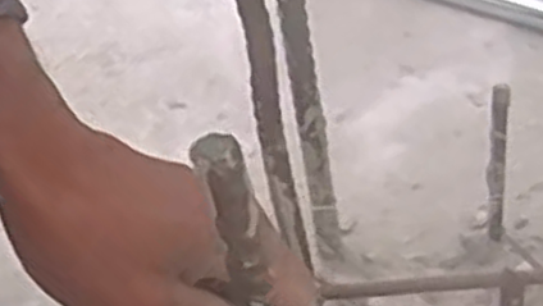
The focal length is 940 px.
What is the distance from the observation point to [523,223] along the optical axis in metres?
0.575

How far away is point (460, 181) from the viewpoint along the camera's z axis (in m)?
0.625

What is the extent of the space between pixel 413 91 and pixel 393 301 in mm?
239

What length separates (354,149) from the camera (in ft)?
2.220

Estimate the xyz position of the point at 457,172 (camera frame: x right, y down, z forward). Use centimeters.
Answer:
(12.8, 1.3, 63.6)

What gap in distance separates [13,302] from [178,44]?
32.2cm

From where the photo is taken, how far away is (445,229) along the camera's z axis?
0.579 m

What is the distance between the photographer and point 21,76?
0.367m

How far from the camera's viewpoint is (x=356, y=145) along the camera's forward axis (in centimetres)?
68.2

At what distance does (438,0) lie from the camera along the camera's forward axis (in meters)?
0.830

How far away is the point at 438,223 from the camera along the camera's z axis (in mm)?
586

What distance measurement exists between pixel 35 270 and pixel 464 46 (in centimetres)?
50.4

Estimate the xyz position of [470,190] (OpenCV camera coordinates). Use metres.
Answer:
(0.133, 0.025, 0.615)

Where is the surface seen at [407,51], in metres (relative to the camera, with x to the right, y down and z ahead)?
(0.116, -0.086, 0.793)

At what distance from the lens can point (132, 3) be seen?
3.035ft
